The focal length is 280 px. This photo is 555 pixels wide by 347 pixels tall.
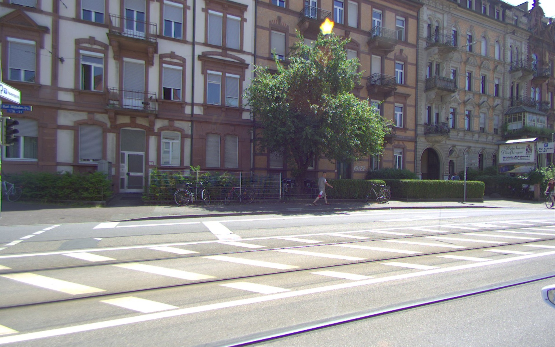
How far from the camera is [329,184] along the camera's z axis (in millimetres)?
14124

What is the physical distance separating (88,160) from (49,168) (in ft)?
5.58

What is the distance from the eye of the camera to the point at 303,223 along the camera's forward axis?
896 centimetres

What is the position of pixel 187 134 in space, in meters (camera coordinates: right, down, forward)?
(-5.61, -2.37, 17.32)

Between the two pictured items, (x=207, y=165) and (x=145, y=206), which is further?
(x=207, y=165)

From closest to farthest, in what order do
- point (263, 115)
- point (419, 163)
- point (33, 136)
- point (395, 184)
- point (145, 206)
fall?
point (145, 206) → point (263, 115) → point (33, 136) → point (395, 184) → point (419, 163)

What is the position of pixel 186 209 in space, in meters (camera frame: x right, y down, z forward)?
(-3.72, 1.29, 11.41)

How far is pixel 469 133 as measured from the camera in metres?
28.0

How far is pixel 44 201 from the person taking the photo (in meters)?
12.4

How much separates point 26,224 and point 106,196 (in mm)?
5632

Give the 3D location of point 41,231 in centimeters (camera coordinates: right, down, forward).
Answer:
(-593, 133, 707)

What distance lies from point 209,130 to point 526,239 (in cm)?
1553

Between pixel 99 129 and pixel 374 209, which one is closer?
pixel 374 209

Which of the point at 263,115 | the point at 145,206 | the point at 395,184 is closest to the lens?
the point at 145,206

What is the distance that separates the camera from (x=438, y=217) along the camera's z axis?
10.7m

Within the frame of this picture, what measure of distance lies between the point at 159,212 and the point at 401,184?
46.0 ft

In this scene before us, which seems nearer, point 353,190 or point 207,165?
point 353,190

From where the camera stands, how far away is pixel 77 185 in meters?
12.1

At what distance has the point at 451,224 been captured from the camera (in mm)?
8883

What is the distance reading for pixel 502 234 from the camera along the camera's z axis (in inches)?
301

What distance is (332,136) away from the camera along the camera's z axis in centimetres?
1388

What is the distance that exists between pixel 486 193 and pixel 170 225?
25.4 meters

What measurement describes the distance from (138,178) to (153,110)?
3.92m
